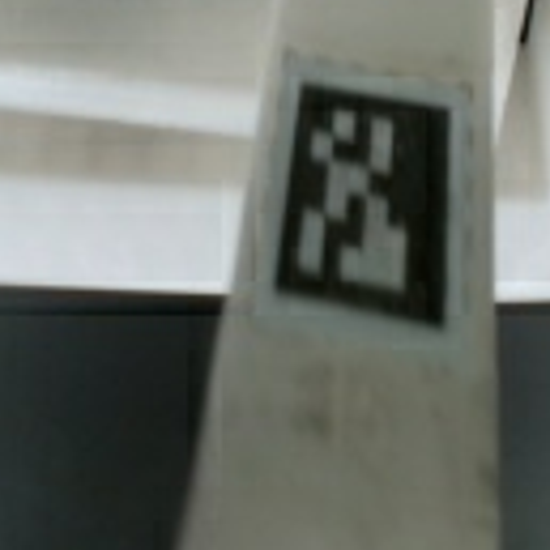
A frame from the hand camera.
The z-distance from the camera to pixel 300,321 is 2.9 in.
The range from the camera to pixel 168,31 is 5.5 in.
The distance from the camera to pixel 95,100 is 5.3 in.
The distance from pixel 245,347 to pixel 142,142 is 3.2 in.
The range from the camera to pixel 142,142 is 5.8 in.
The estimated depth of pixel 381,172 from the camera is 3.2 in.
